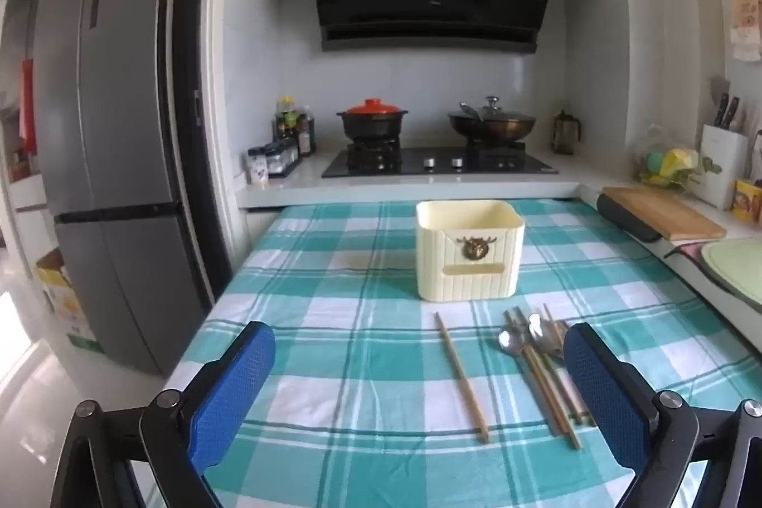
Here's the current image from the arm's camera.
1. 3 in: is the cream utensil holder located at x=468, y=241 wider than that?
yes
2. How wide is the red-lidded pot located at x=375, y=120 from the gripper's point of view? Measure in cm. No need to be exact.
20
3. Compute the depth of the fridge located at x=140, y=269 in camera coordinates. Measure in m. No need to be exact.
0.91
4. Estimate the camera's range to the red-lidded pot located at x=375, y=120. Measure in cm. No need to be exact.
109
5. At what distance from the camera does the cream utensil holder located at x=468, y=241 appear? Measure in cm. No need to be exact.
49
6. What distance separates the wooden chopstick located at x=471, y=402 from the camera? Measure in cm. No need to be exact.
35
